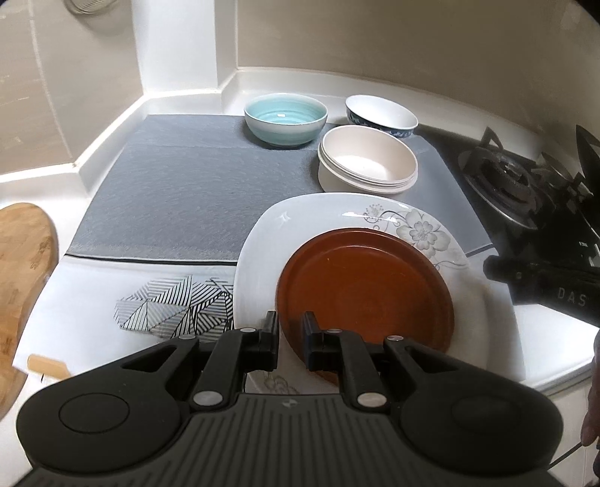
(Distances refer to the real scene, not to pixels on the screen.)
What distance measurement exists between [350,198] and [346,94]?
15.02 inches

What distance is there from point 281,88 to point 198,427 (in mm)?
599

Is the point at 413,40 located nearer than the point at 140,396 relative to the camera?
No

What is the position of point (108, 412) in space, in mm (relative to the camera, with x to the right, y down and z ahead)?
(-42, 37, 47)

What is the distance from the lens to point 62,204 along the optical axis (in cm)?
28.8

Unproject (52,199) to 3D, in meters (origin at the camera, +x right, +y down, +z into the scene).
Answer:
(-0.337, -0.074, 0.285)

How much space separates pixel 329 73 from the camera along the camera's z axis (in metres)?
0.489

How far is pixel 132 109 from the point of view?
0.359 metres

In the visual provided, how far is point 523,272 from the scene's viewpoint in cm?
14.1

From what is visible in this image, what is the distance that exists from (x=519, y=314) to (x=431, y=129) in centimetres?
40.7

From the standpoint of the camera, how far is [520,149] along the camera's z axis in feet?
1.751

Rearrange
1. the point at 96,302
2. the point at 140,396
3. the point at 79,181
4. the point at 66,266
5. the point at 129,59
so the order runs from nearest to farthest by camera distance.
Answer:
the point at 140,396, the point at 96,302, the point at 66,266, the point at 79,181, the point at 129,59

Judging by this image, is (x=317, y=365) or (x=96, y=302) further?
(x=96, y=302)

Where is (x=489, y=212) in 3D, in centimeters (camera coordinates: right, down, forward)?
(29.2, -5.8, 33.5)

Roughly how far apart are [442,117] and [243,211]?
531 millimetres

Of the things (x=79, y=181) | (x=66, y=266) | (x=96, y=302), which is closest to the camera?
(x=96, y=302)

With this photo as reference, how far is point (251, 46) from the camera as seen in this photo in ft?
1.476

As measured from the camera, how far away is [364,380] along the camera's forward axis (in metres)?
0.069

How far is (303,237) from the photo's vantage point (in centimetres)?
24.3

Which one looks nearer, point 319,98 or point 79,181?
point 79,181

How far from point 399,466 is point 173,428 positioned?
0.150ft

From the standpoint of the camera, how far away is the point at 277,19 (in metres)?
0.403

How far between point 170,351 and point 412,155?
332 millimetres
